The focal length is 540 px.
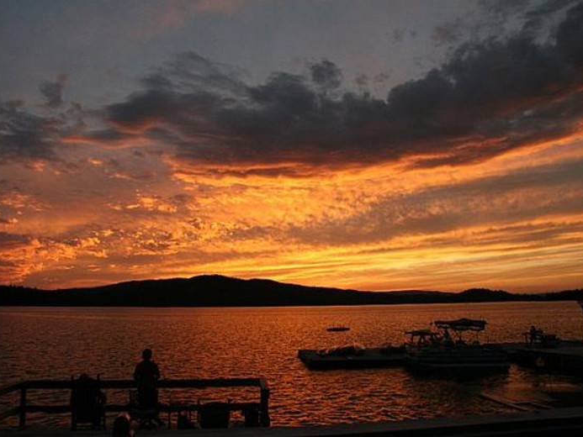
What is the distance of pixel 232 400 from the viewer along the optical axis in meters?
30.8

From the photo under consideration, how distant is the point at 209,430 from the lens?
8.72 metres

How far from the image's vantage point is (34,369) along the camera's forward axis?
50.2 metres

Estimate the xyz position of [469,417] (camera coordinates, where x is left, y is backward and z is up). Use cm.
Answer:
(-290, -892, -325)

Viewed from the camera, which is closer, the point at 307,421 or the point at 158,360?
the point at 307,421

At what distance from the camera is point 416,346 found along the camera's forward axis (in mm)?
49192

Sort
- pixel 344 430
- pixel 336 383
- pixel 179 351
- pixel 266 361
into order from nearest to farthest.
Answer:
pixel 344 430 < pixel 336 383 < pixel 266 361 < pixel 179 351

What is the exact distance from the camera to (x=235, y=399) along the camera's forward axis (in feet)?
102

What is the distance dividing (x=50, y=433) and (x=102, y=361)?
52883 mm

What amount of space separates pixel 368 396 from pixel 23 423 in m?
22.2

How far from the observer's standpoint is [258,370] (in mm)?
50124

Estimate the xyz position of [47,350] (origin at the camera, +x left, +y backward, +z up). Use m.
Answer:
(31.50, -69.12, -17.13)

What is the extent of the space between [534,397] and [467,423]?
73.6 feet

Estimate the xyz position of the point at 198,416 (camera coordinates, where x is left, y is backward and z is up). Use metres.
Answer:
(2.49, -14.47, -5.32)

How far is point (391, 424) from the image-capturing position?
27.6ft

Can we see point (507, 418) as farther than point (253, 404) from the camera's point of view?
No

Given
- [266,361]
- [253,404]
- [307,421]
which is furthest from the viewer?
[266,361]

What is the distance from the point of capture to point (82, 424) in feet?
50.2

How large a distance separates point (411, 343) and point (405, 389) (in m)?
19.0

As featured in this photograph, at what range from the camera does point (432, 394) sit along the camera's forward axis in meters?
33.6

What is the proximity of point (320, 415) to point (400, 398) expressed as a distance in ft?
22.0

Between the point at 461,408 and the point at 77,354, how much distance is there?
51.2 metres

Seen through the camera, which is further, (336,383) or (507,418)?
(336,383)
